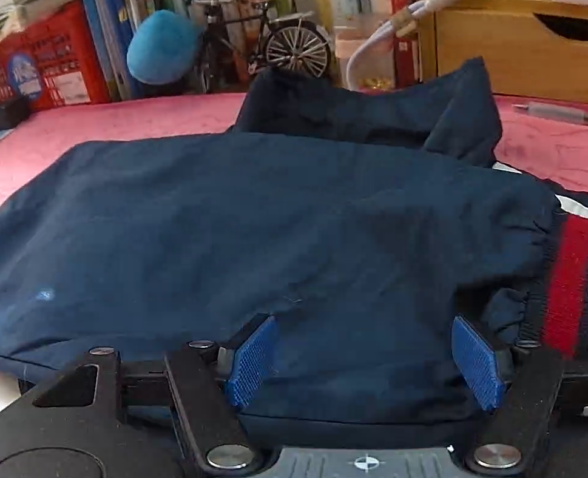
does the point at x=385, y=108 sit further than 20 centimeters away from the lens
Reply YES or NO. YES.
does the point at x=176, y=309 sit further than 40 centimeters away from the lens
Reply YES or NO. NO.
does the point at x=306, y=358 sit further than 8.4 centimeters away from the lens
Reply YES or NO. YES.
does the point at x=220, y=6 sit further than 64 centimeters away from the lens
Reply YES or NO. NO.
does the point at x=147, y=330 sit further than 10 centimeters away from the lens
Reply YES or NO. YES.
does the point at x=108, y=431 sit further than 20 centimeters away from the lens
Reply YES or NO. NO.
